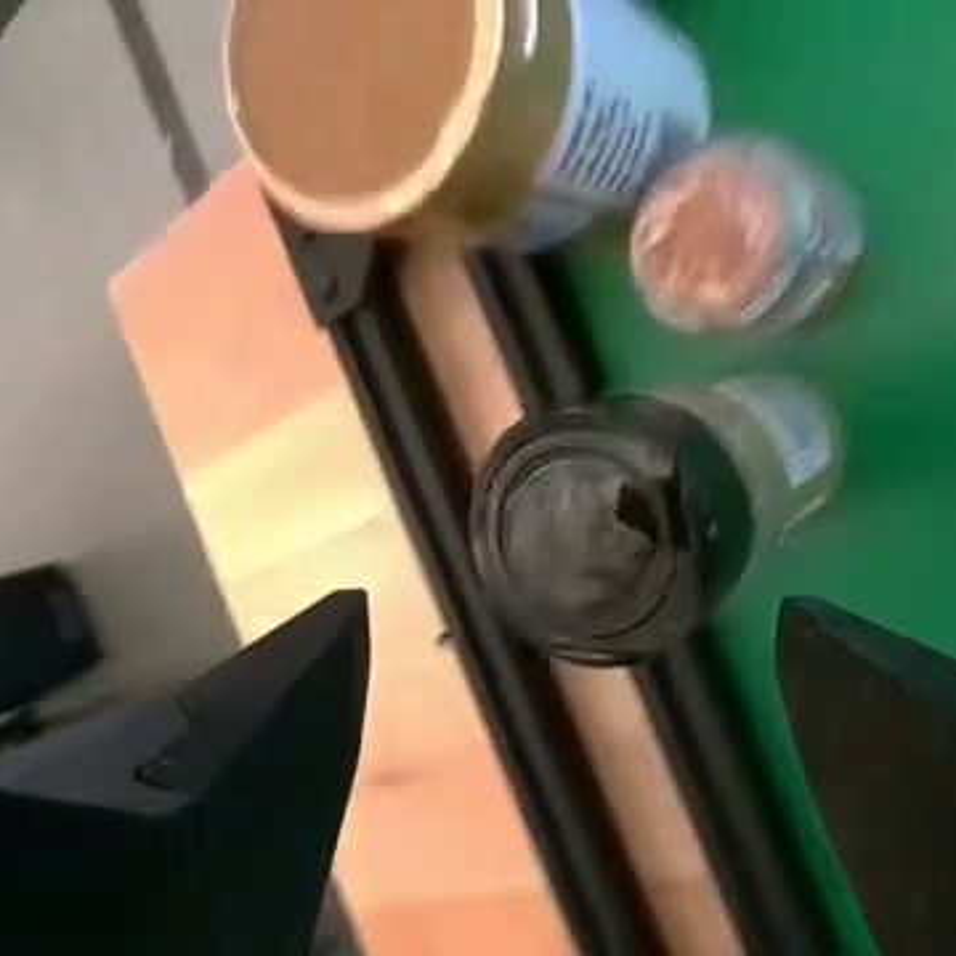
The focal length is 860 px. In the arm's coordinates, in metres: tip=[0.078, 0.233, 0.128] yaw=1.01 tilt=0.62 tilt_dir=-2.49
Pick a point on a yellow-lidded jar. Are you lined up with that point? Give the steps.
Yellow-lidded jar: pixel (474, 120)
Spot straight below the gripper: (638, 591)
Offset right in the image ≈ -0.027 m
Offset up in the image ≈ 0.071 m
Image right, in the arm's axes = (cos(yaw), sin(yaw)) = (cos(1.01), sin(1.01)) = (0.532, 0.847)
Image up, in the arm's axes = (-sin(yaw), cos(yaw)) = (-0.847, 0.532)
Move = offset right × image right + offset up × image up = -0.027 × (0.532, 0.847) + 0.071 × (-0.847, 0.532) = (-0.075, 0.015) m
Target = tip + move = (0.078, 0.233) + (-0.075, 0.015) = (0.003, 0.248) m
Distance to move = √((-0.075)² + 0.015²) = 0.076 m
Lined up (within 0.02 m)? 0.076 ≥ 0.02, so no
